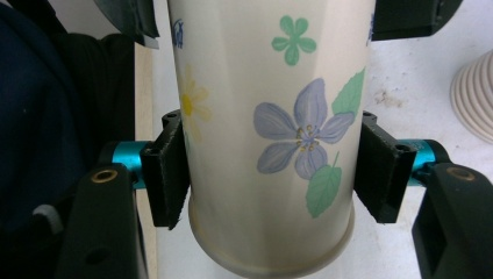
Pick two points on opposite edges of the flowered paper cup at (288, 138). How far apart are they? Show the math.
Real size: about 5.4 cm
Edge pixels: (186, 138), (358, 138)
Size in pixels = 358 - 186 = 172 px
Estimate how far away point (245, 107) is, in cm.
6.4
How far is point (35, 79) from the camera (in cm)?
22.1
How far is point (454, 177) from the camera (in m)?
0.065
